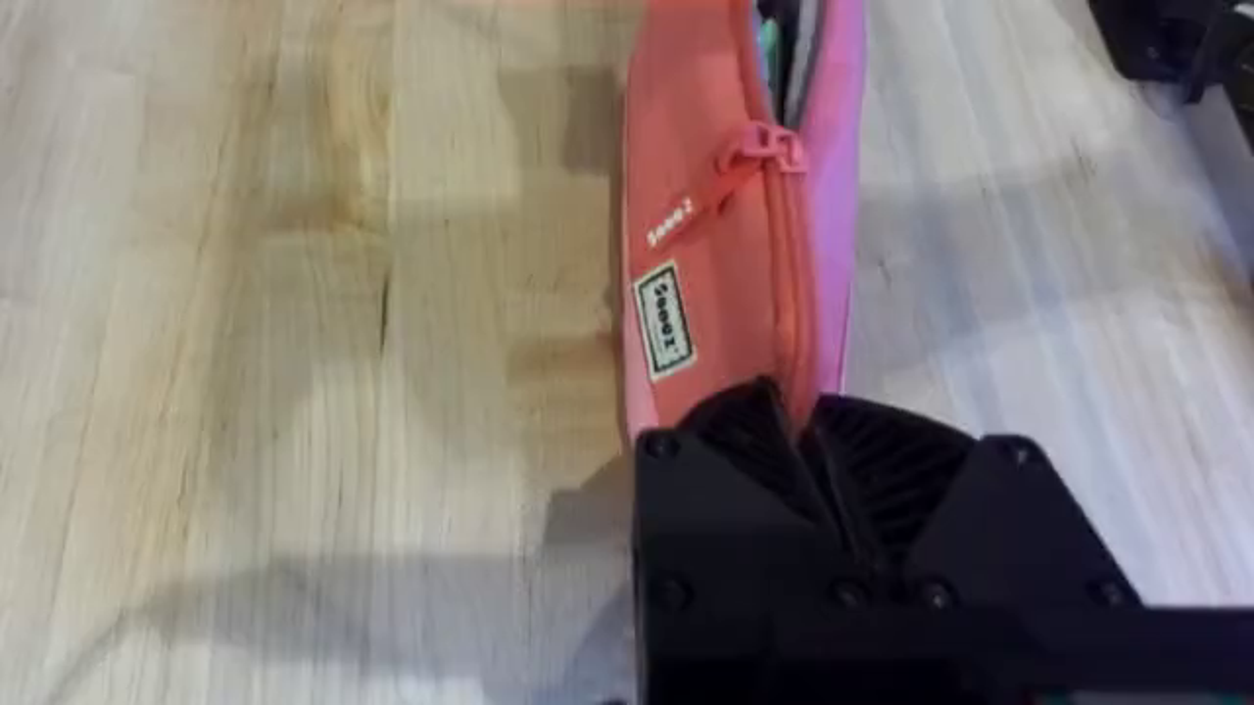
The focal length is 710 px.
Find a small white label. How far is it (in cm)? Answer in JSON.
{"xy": [667, 320], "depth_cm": 21.9}
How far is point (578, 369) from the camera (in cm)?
27.3
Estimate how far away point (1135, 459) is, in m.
0.304
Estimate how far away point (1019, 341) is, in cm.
31.7
